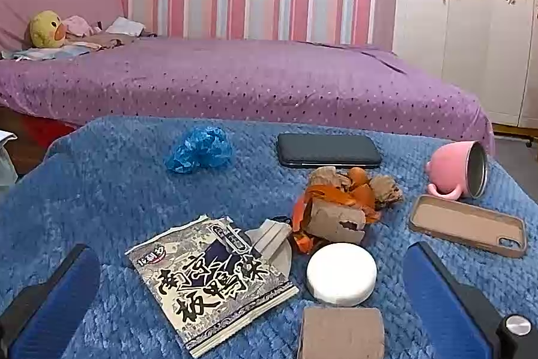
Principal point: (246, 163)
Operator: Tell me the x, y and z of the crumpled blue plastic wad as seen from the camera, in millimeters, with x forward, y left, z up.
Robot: 486, 64, -8
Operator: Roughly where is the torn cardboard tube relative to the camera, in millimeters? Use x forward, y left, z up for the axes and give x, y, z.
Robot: 333, -79, -72
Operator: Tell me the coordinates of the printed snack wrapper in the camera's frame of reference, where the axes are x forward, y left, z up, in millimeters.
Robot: 268, 27, -107
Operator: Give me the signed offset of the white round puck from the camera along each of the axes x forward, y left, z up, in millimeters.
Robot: 289, -77, -108
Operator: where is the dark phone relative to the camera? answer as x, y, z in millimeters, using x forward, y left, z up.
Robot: 553, -119, -9
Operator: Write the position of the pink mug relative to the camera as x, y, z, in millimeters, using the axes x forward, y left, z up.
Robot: 423, -272, -35
